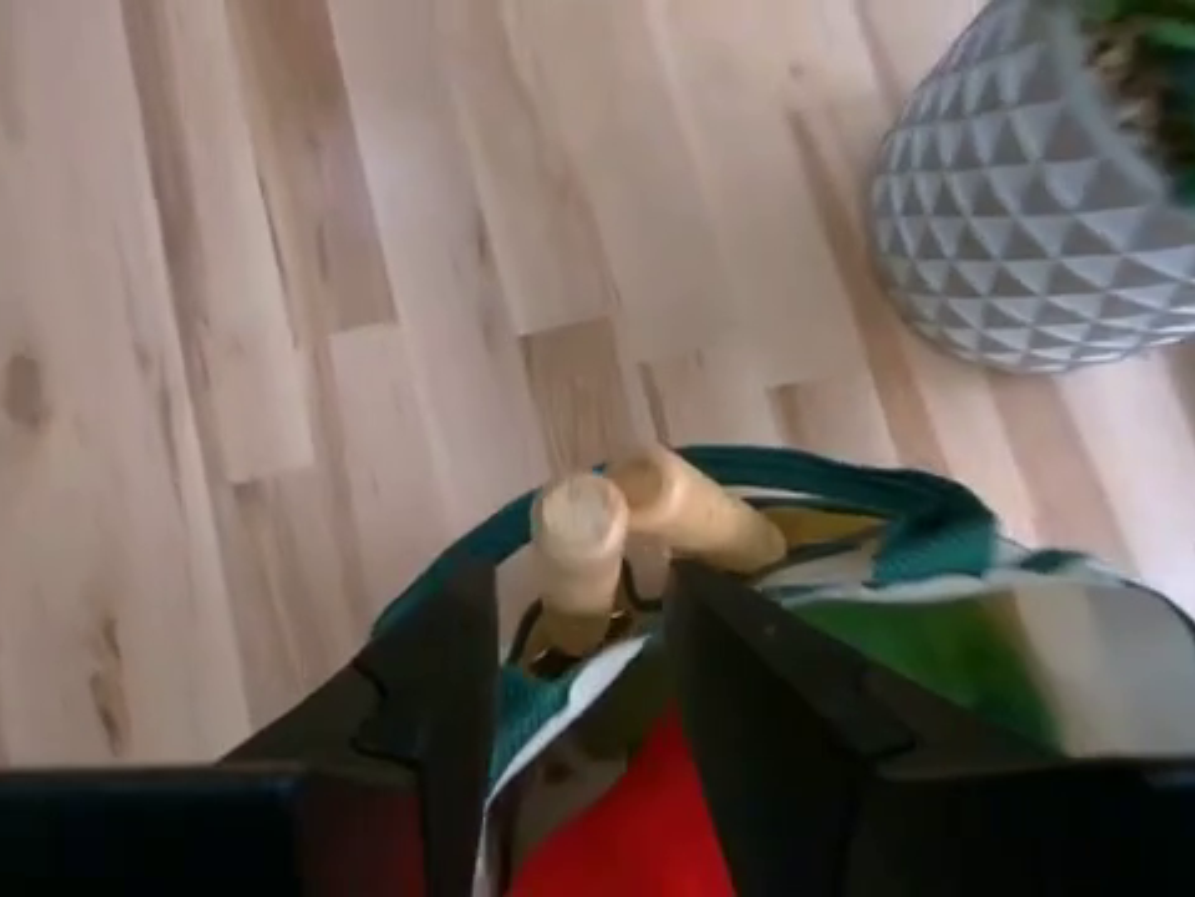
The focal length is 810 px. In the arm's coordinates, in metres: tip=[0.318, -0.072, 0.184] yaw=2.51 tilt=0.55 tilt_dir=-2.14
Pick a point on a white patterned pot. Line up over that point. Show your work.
White patterned pot: pixel (1054, 272)
Where the gripper would land: (564, 600)
Offset right in the picture ≈ 0.140 m
Offset up in the picture ≈ 0.093 m
Picture right, in the arm's axes = (cos(yaw), sin(yaw)) = (cos(2.51), sin(2.51)) = (-0.807, 0.590)
Picture up, in the arm's axes = (-sin(yaw), cos(yaw)) = (-0.590, -0.807)
Move = offset right × picture right + offset up × picture up = 0.140 × (-0.807, 0.590) + 0.093 × (-0.590, -0.807) = (-0.168, 0.008) m
Target = tip + move = (0.318, -0.072) + (-0.168, 0.008) = (0.150, -0.064) m
Distance to move = √((-0.168)² + 0.008²) = 0.168 m
Lined up before the move (within 0.02 m)? 0.168 ≥ 0.02, so no
